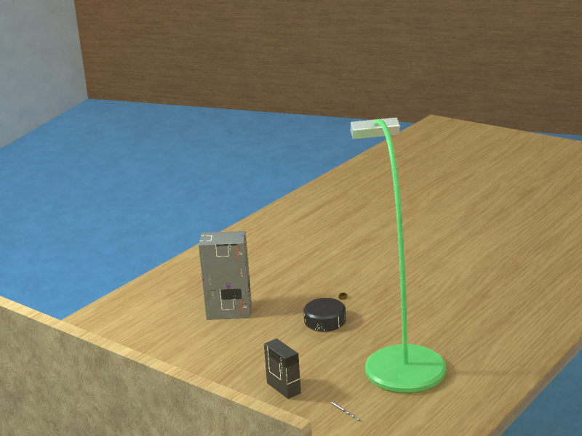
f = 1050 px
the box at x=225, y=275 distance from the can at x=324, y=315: 22 centimetres.
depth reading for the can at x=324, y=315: 209 centimetres.
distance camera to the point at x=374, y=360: 196 centimetres.
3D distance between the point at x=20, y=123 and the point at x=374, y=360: 376 centimetres.
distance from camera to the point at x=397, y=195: 184 centimetres.
